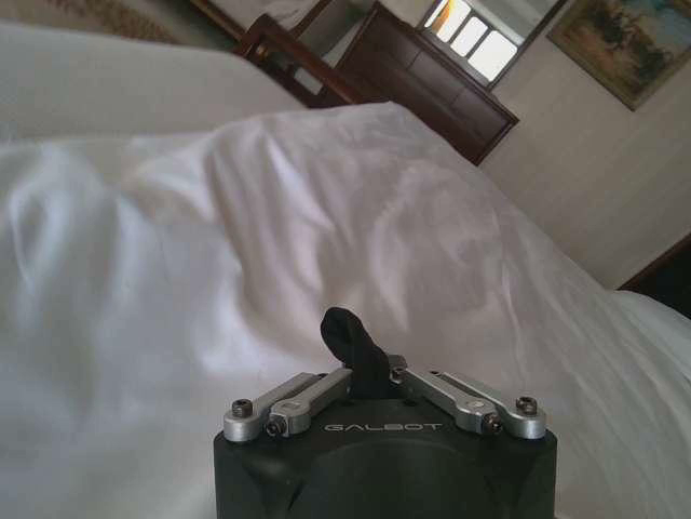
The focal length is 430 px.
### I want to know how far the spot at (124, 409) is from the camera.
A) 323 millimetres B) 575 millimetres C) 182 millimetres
C

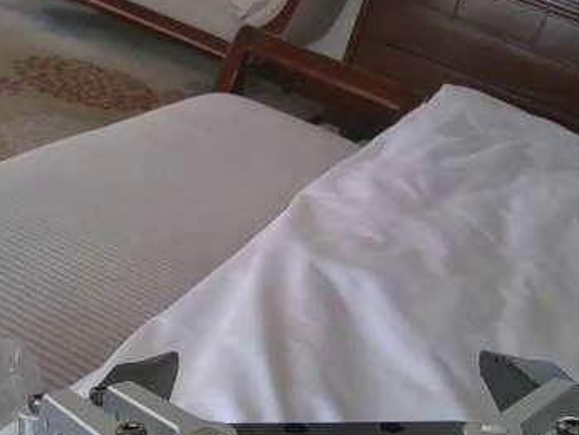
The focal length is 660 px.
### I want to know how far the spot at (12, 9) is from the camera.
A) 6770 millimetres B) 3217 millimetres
B

